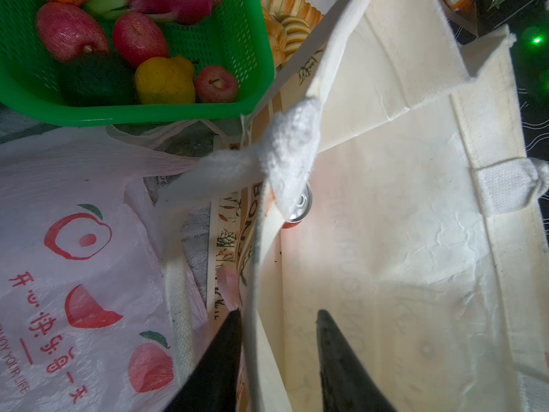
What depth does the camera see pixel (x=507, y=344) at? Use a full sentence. Pixel (x=507, y=344) has a depth from the camera of 0.187 m.
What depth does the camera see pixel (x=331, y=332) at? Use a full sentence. Pixel (x=331, y=332) has a depth from the camera of 0.079 m.
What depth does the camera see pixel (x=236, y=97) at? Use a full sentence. Pixel (x=236, y=97) has a depth from the camera of 0.312 m.
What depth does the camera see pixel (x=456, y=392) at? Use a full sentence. Pixel (x=456, y=392) has a depth from the camera of 0.205 m.
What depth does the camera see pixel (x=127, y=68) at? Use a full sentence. Pixel (x=127, y=68) has a depth from the camera of 0.269 m.
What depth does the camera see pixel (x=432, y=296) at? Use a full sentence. Pixel (x=432, y=296) has a depth from the camera of 0.223 m.
